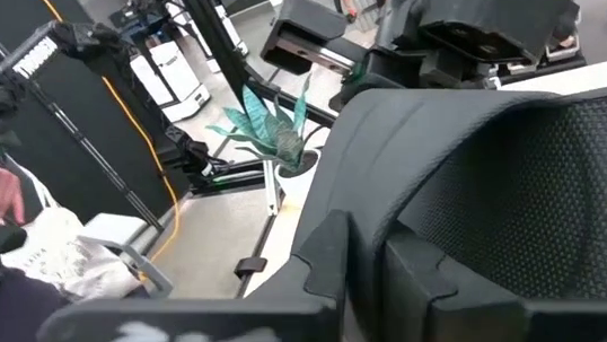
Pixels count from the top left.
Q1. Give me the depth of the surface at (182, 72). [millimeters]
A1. Somewhere near 3903 millimeters.

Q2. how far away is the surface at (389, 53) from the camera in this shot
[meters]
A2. It's 0.207 meters away.

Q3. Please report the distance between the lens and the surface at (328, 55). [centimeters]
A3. 20.4 centimeters or so.

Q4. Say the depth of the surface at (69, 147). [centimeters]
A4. I'd estimate 244.5 centimeters.

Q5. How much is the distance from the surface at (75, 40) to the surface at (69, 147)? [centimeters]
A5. It's about 212.6 centimeters.

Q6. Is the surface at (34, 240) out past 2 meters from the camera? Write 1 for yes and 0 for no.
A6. 0

